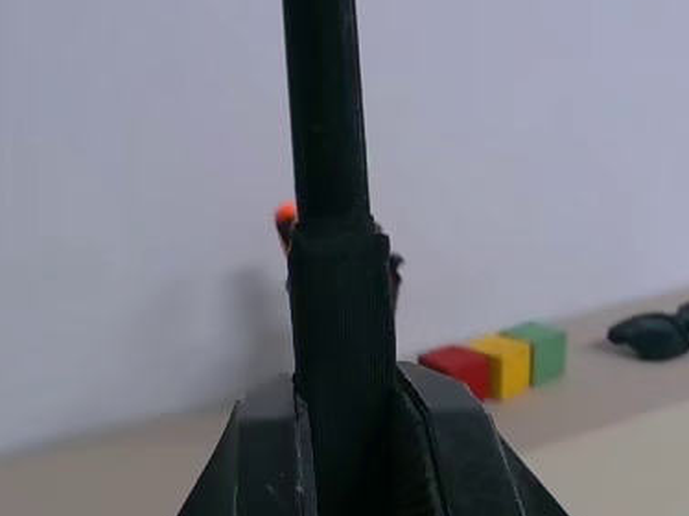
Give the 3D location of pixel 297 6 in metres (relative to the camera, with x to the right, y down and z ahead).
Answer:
(-0.006, -0.031, 0.093)

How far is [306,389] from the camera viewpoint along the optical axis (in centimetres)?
9.2

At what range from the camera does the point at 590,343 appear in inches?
27.51

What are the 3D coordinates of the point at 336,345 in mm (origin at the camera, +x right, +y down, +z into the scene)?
(-1, 11, 92)

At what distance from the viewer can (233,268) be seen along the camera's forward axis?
0.59m

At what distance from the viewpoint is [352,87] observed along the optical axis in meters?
0.09

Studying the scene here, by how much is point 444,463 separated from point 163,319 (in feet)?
1.71

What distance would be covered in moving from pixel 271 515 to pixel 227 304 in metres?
0.53

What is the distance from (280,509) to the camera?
6.6 cm

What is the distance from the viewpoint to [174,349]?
576mm

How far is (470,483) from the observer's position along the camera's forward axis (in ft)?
0.22

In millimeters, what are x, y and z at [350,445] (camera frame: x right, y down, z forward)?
(1, 24, 91)

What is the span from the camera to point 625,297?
81.2cm

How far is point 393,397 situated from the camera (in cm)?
9.2

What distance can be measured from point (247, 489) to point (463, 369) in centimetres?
52.1
